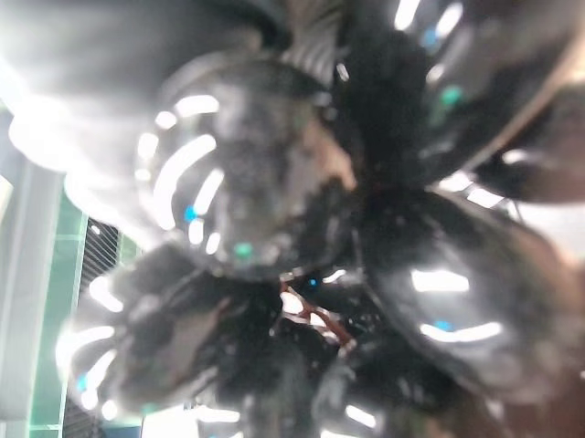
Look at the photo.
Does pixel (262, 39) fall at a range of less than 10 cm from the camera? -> Yep
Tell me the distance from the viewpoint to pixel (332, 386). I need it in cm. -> 7.6
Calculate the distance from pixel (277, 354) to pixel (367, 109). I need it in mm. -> 67
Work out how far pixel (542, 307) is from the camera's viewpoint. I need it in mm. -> 43
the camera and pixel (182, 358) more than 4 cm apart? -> Yep
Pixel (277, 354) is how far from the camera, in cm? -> 8.2
